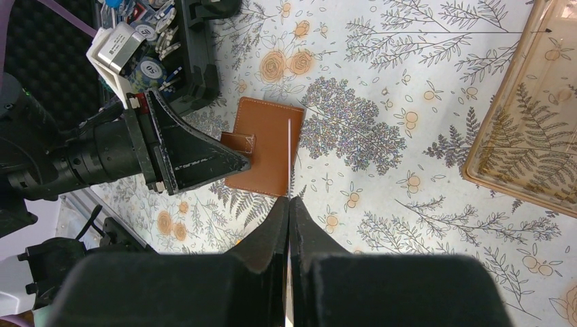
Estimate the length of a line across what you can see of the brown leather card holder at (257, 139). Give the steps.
True size ≈ 10.1 cm
Edge pixels: (249, 190), (267, 101)
Size in the image = √((267 − 249)² + (190 − 101)²) = 91 px
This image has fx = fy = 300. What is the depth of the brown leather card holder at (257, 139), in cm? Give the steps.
Distance = focal length × true size / size in the image = 300 × 10.1 / 91 = 33.3 cm
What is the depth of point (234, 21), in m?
0.397
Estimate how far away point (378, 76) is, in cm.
29.3
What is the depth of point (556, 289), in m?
0.220
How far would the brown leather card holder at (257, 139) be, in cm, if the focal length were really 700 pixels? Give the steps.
Distance = focal length × true size / size in the image = 700 × 10.1 / 91 = 77.7 cm
